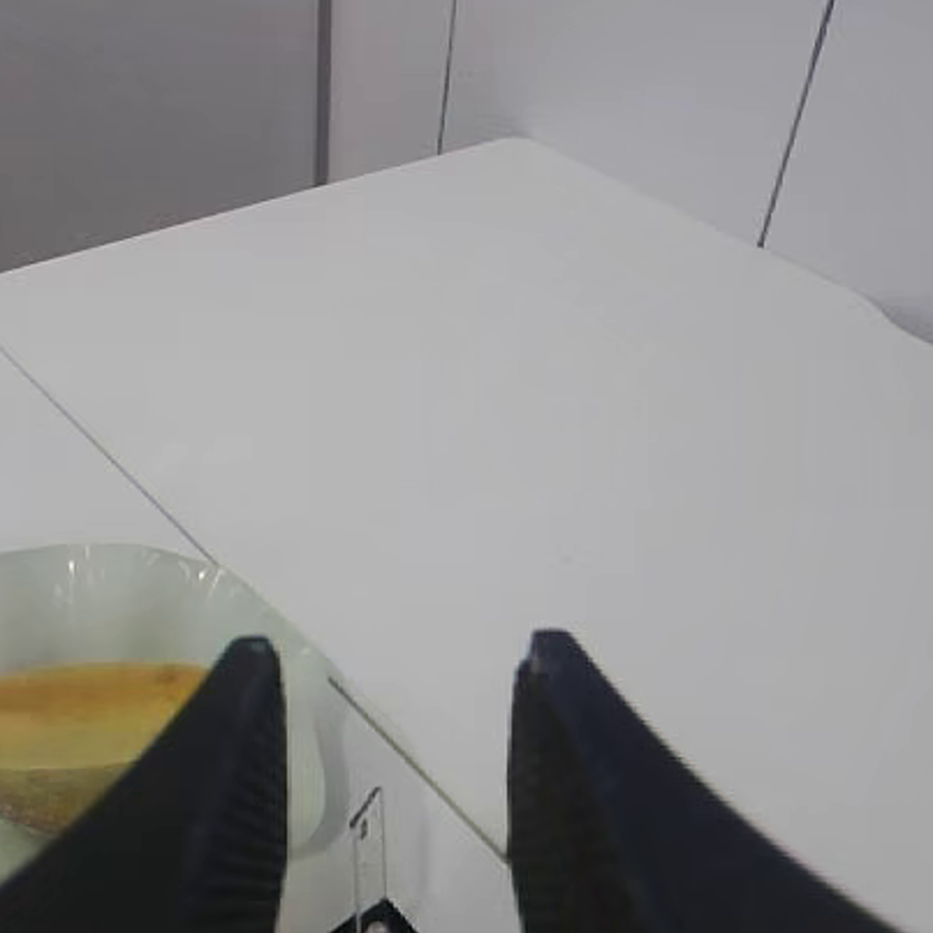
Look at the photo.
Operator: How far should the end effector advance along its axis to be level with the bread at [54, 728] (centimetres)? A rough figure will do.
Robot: 26 cm
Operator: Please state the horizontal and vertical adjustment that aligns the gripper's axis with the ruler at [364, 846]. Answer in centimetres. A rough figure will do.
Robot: 1 cm left, 29 cm down
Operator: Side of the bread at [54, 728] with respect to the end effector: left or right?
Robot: Left
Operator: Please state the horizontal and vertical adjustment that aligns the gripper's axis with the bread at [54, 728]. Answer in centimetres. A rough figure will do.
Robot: 13 cm left, 22 cm down
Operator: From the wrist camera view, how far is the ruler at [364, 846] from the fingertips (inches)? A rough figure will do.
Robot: 16 in
